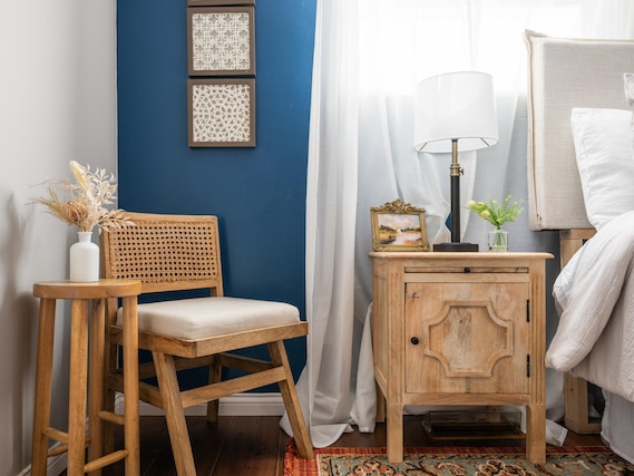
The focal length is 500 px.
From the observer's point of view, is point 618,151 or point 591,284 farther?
point 618,151

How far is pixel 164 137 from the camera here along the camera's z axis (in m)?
2.05

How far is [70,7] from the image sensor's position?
1.68 m

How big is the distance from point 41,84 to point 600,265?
173 centimetres

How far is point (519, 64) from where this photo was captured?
2.04 meters

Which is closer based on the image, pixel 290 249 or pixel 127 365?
pixel 127 365

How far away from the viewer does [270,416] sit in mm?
2022

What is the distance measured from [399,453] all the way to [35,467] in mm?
1061

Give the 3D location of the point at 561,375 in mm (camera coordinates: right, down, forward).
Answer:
(955, 537, 1985)

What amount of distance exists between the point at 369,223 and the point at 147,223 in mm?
865

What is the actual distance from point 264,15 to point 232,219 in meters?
0.86

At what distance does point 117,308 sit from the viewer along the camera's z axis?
1644 mm

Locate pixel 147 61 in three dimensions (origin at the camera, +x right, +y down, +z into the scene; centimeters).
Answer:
(-71, -73, 206)

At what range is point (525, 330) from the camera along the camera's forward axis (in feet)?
5.23

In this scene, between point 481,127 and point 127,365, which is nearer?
point 127,365

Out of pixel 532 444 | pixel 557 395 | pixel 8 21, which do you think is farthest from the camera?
pixel 557 395

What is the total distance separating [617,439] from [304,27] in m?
1.90

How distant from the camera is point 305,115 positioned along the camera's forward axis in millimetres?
2074

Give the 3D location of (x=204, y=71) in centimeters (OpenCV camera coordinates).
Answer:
(-46, -68, 204)

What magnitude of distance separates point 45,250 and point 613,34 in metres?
2.27

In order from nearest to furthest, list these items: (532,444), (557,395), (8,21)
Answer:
(8,21), (532,444), (557,395)

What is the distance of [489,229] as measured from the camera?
2.03m

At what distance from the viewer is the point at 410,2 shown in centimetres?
204
